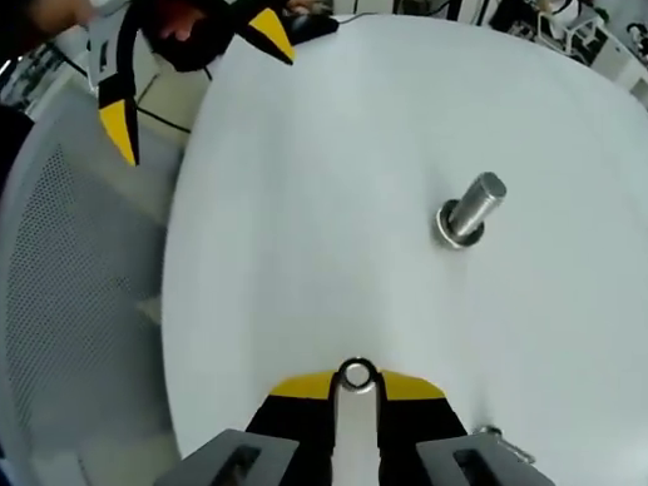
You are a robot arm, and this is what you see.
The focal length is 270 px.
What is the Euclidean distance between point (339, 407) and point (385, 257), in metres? 0.106 metres
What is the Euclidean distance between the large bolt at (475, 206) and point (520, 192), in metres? 0.111 metres
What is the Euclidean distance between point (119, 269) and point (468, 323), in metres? 0.274 metres
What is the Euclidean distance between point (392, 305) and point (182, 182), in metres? 0.215 metres
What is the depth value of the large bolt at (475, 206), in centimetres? 13.0 centimetres
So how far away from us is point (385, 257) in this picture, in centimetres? 18.0 centimetres
